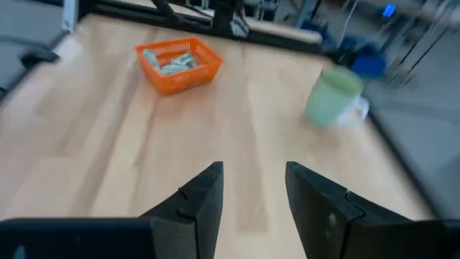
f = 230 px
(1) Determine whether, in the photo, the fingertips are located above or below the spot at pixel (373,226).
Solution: In the photo, the fingertips are above the spot at pixel (373,226).
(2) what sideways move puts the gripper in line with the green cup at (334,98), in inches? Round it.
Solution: 7 inches right, approximately.
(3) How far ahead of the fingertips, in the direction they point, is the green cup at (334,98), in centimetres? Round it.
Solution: It's 33 centimetres.
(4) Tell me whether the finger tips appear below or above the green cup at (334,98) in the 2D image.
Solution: In the 2D image, the finger tips are below the green cup at (334,98).
